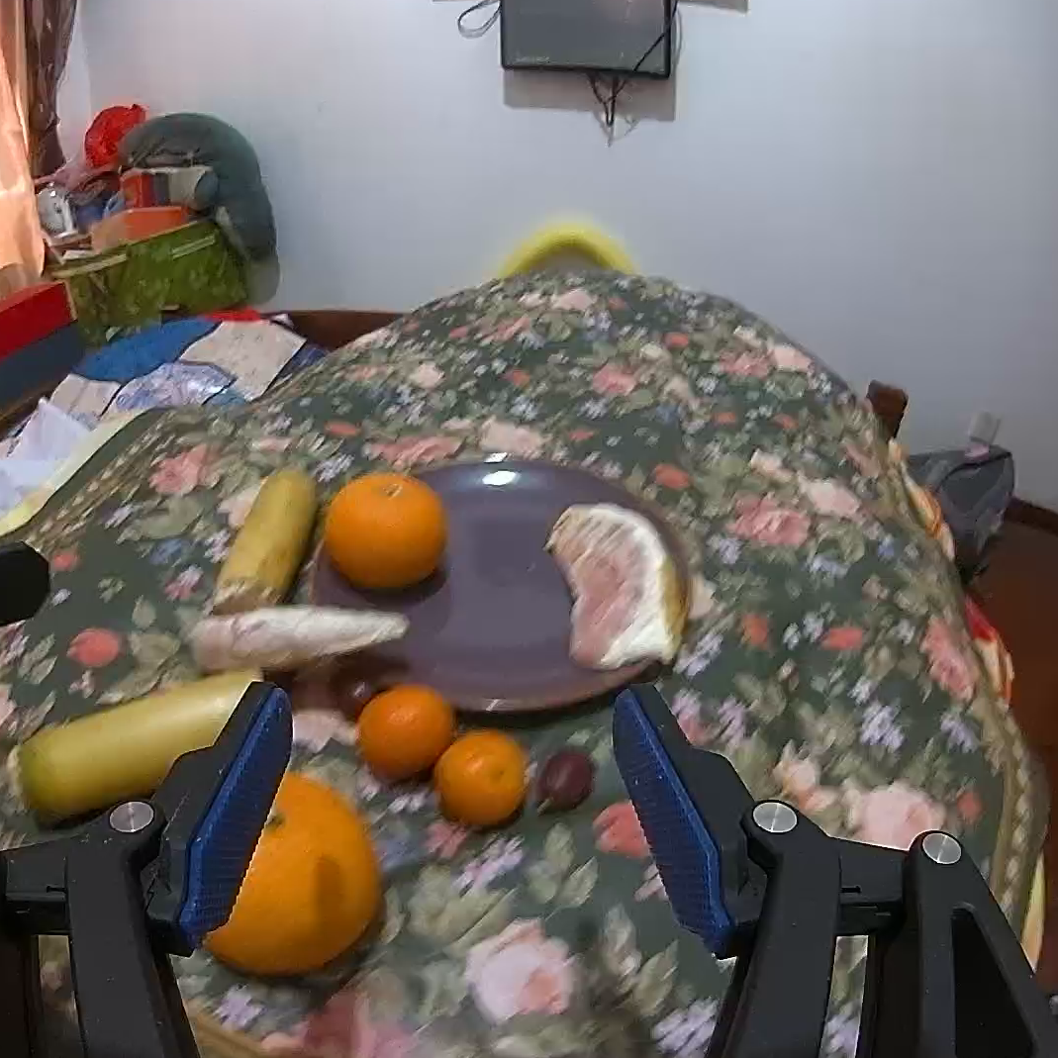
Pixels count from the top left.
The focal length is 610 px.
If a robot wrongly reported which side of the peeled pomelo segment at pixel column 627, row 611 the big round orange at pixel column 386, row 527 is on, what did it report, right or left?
Right
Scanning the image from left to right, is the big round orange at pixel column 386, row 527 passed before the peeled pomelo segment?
Yes
